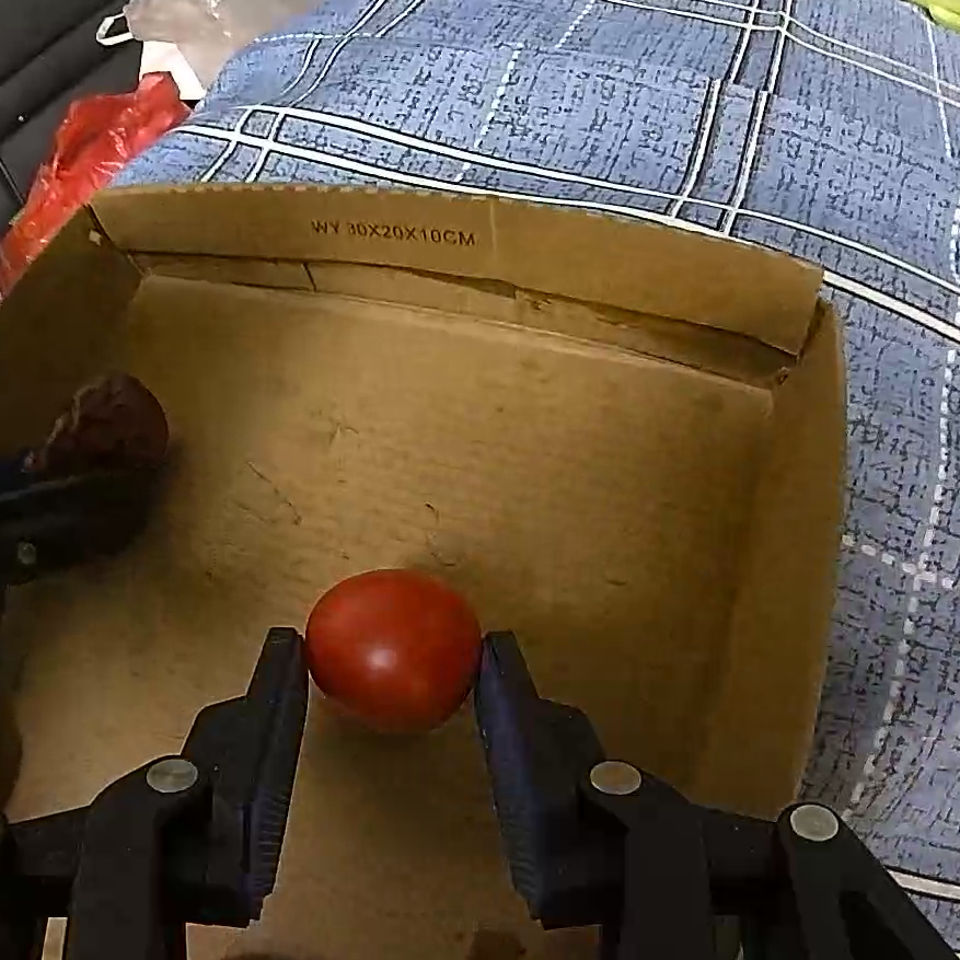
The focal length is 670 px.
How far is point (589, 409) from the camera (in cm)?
14.7
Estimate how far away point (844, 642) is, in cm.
11.1
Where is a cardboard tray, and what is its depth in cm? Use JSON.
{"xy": [579, 416], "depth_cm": 14.7}
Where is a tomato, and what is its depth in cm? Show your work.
Pixel: (391, 638)
Edge pixels: (314, 608), (471, 686)
Span in the image = sqrt((471 - 314)^2 + (686 - 608)^2) = 175 px
Actual span: about 3.0 cm
Distance from the camera = focal length * actual span / span in the image = 670 * 3.0 / 175 = 11.5 cm
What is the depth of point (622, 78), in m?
0.179
